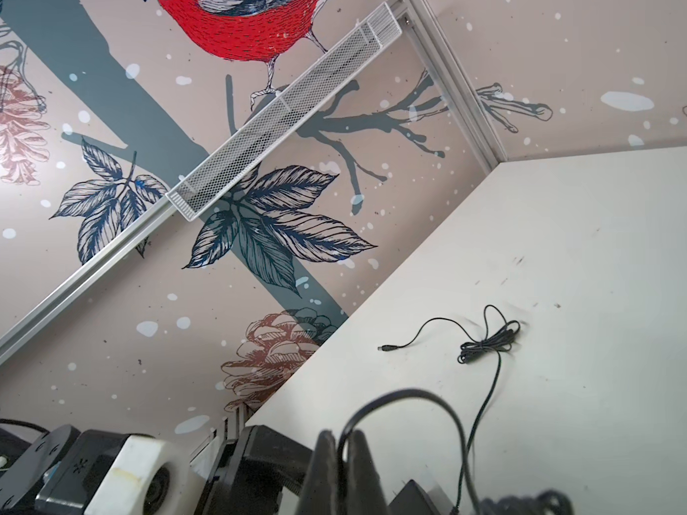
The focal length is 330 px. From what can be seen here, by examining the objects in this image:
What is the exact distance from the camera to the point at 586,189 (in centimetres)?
47.1

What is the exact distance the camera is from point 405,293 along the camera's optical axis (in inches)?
23.01

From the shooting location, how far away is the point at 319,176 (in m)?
0.661

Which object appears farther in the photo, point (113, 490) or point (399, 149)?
point (399, 149)

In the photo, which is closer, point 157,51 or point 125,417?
point 157,51

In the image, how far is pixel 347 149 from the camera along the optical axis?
2.194 feet

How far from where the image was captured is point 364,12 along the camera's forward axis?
0.633m

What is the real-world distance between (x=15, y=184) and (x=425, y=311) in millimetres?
667

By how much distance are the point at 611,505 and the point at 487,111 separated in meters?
0.643

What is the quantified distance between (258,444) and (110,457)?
0.084 meters

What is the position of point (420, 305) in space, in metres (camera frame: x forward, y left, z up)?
(0.534, -0.123, -0.070)

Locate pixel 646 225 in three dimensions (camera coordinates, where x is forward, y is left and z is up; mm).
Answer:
(368, -332, 34)

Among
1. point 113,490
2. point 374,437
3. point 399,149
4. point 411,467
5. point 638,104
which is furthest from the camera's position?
point 399,149

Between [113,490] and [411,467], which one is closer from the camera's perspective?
[113,490]

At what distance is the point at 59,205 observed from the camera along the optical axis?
54.2 centimetres

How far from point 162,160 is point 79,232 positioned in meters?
0.177

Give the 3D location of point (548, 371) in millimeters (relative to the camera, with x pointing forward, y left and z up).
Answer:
(325, -198, -103)

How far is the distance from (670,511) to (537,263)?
0.267 m

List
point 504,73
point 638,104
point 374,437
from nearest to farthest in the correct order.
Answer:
point 374,437 < point 638,104 < point 504,73

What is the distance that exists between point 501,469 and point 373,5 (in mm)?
716

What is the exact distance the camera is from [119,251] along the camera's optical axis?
0.556m

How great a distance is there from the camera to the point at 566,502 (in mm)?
248

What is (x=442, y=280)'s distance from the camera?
21.36 inches
